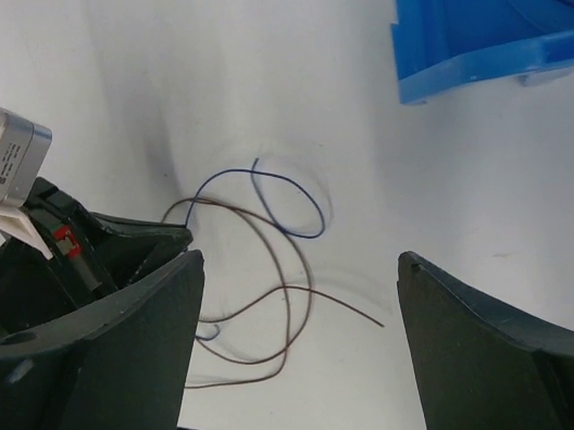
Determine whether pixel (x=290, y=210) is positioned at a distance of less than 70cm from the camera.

yes

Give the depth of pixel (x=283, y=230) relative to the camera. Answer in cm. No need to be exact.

approx. 33cm

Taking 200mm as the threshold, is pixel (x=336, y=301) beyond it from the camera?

yes

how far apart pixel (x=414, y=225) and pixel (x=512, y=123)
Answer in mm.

approx. 85mm

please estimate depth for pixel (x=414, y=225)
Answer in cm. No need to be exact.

approx. 28cm

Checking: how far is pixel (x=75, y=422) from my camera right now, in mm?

approx. 69mm

